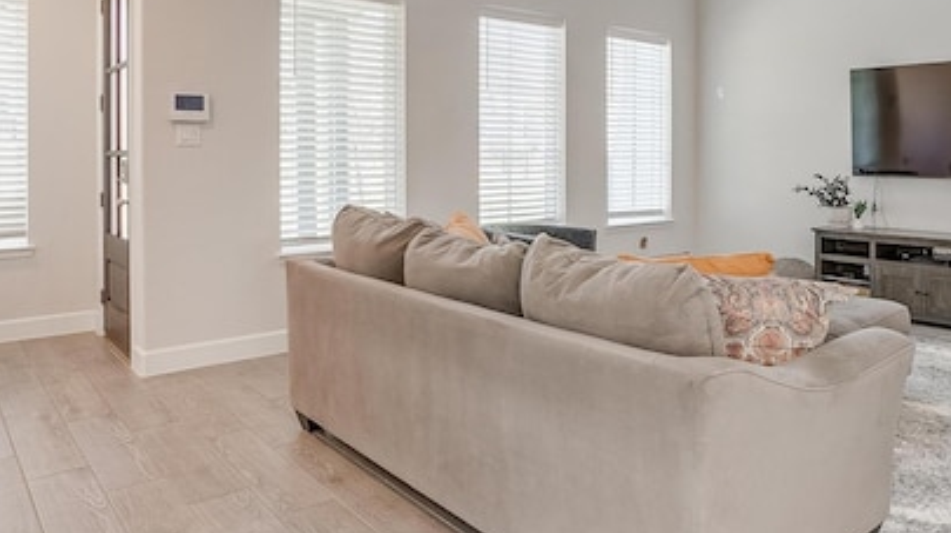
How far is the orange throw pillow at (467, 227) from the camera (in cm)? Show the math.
Edges: (446, 220), (490, 240)
Physical span ~ 21.7 cm
Apparent span = sqrt((490 - 446)**2 + (240 - 220)**2) = 48 px
Focal length ~ 730 px
Depth = focal length * physical span / apparent span = 730 * 21.7 / 48 = 330.0 cm
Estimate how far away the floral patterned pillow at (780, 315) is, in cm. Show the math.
Edges: (710, 292), (856, 293)
Physical span ~ 36.2 cm
Apparent span = sqrt((856 - 710)**2 + (293 - 292)**2) = 146 px
Depth = focal length * physical span / apparent span = 730 * 36.2 / 146 = 181.0 cm
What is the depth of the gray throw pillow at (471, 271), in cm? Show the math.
Edges: (404, 256), (520, 280)
Physical span ~ 36.9 cm
Apparent span = sqrt((520 - 404)**2 + (280 - 256)**2) = 118 px
Depth = focal length * physical span / apparent span = 730 * 36.9 / 118 = 228.3 cm
